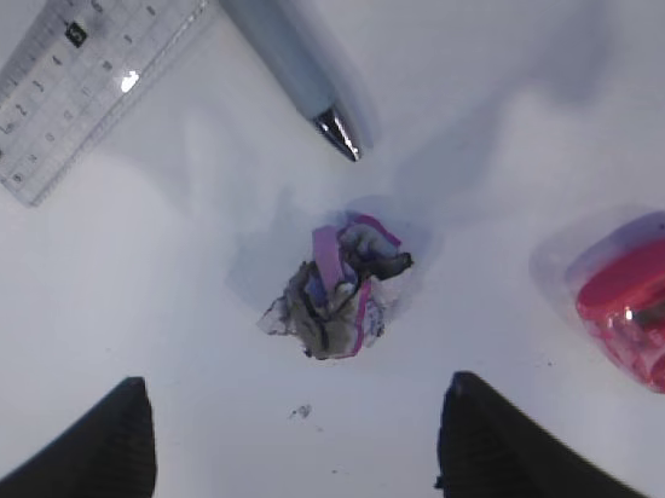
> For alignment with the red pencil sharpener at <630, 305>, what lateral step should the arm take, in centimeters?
right by 8.8
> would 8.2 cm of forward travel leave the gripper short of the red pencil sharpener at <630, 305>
No
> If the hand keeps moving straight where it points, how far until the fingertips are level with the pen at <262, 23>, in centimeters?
5.7
